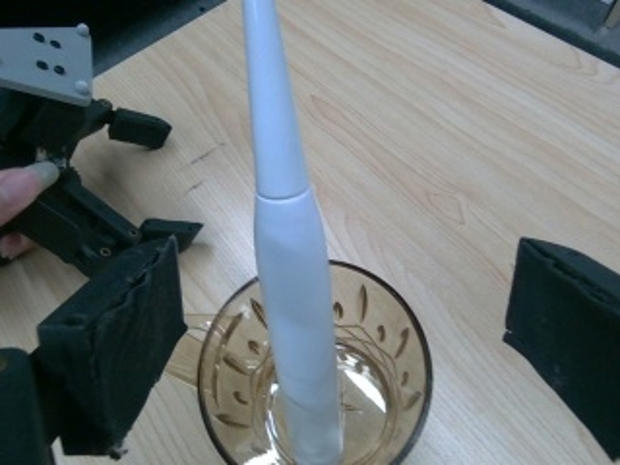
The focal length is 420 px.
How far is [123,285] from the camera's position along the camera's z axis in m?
0.074

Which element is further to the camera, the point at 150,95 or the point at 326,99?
the point at 150,95

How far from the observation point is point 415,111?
12.52 inches

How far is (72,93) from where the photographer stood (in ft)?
0.639

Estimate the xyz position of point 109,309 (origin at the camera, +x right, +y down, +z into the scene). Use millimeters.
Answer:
(-32, 12, 67)

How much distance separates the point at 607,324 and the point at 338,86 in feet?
0.996

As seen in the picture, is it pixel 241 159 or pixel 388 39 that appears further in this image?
pixel 388 39

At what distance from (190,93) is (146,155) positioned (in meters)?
0.069

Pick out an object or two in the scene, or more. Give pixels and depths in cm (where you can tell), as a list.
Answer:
- amber glass cup (241, 382)
- white toothbrush-like handle (285, 233): 12.2 cm

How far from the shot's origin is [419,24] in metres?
0.365

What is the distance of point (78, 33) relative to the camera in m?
0.217

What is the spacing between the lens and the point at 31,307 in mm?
270

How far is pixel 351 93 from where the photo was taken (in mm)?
334

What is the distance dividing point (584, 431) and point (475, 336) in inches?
2.58

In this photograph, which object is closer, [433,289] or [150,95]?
[433,289]

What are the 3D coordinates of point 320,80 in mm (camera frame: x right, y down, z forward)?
(9, -125, 344)

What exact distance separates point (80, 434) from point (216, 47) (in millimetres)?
373

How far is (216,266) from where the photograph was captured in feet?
0.897
